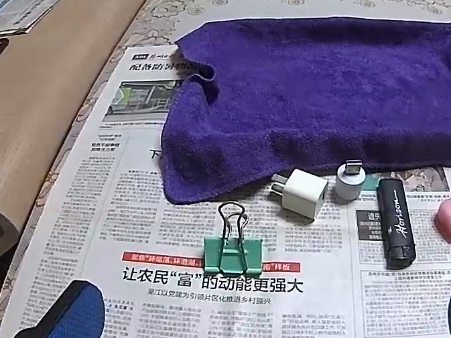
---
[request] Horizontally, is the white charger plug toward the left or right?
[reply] Right.
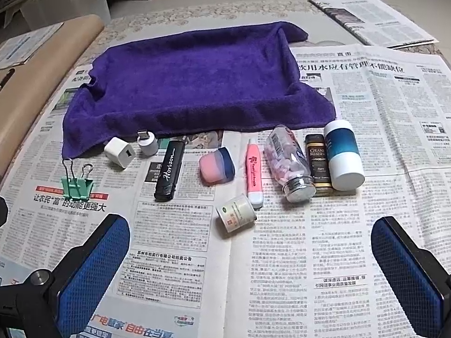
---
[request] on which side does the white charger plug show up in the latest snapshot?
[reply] Left.
